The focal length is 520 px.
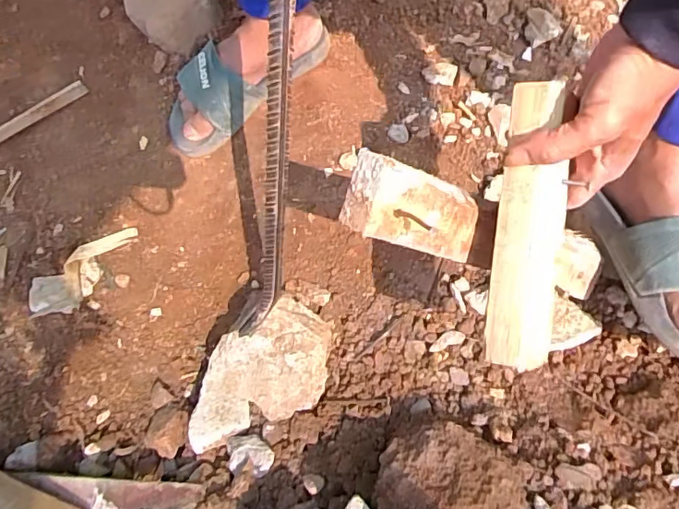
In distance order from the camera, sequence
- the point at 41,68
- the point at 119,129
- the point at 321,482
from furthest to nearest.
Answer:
the point at 41,68
the point at 119,129
the point at 321,482

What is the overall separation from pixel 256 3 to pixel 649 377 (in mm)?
586

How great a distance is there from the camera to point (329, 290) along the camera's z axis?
62.3 centimetres

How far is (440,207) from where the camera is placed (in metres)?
0.39

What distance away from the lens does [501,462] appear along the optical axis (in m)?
0.45

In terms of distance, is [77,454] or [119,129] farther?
[119,129]

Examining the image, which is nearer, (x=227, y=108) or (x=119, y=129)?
(x=227, y=108)

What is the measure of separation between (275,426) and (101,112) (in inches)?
21.57

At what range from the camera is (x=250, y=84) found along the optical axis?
694 millimetres

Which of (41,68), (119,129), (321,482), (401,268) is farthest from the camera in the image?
(41,68)

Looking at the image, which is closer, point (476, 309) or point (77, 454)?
point (476, 309)

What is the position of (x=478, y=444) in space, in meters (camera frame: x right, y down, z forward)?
(0.127, 0.174, 0.475)

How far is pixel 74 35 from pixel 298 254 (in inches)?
22.62

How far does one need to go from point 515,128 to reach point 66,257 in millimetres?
649

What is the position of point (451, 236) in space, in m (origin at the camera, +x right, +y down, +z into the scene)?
(0.087, -0.014, 0.407)

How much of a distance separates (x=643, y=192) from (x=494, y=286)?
228mm

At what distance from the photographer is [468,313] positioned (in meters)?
0.57

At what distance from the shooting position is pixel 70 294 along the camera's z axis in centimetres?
72.7

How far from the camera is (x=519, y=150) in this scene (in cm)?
36.2

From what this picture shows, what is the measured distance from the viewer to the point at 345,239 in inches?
24.96

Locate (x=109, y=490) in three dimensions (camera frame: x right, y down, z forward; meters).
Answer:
(-0.250, 0.256, 0.566)

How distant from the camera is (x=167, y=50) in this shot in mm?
772

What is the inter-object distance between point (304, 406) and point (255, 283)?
164 millimetres
